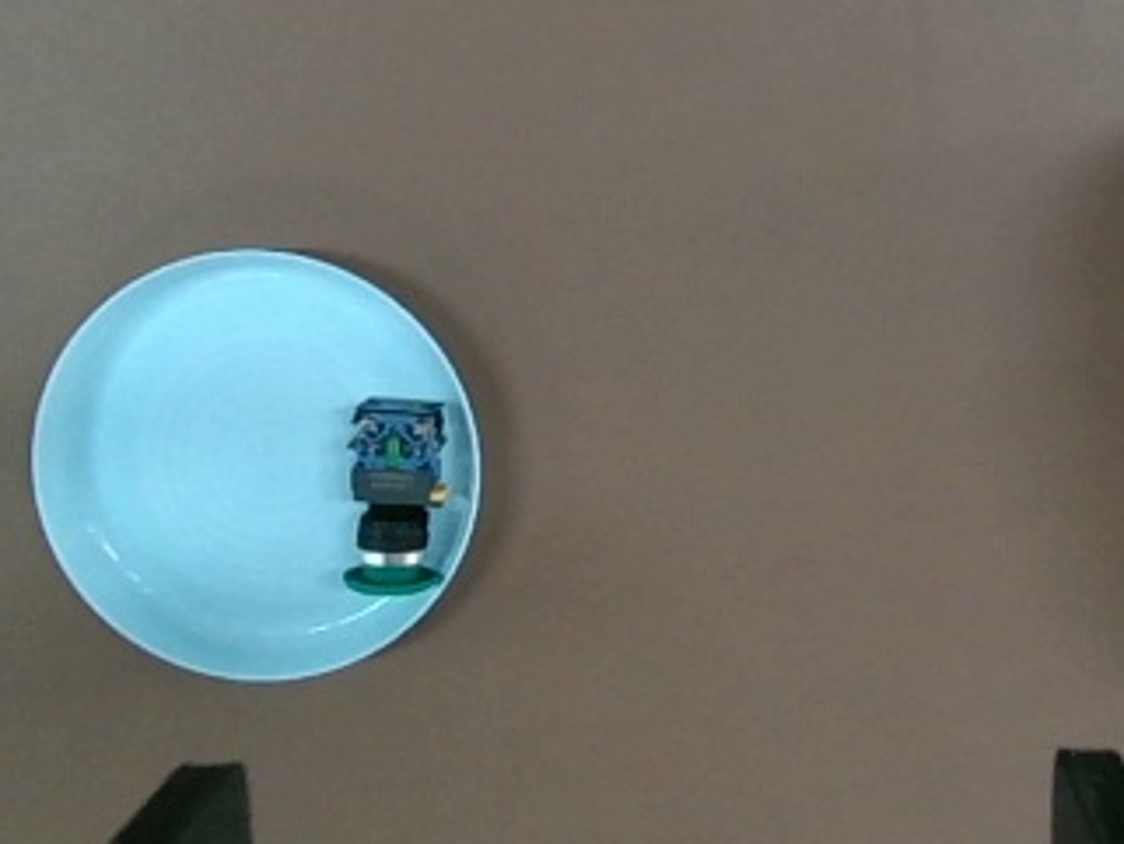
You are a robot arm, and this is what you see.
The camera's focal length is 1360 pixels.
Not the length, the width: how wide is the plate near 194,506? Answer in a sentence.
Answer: Side to side, the width of the plate near 194,506 is about 18.5 centimeters.
